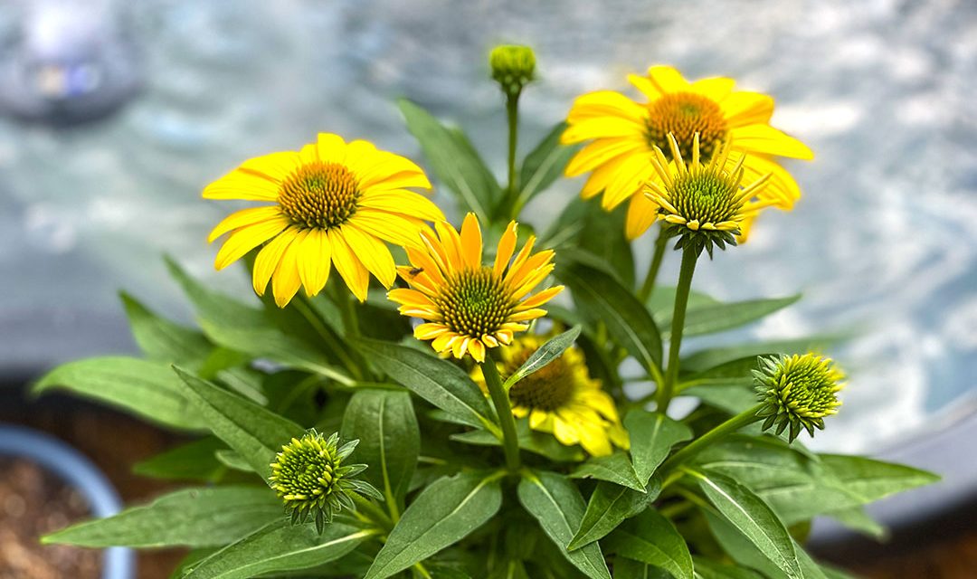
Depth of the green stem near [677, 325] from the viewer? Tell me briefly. Its depth is about 47.8 centimeters.
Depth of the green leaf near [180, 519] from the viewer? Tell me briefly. Its depth is about 51.6 centimeters.
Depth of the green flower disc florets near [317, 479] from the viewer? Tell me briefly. Its depth is about 41.8 centimeters.
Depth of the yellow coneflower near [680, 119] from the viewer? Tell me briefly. Its depth is about 50.0 centimeters.
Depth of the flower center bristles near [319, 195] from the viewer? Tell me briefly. Its depth is about 46.3 centimeters.
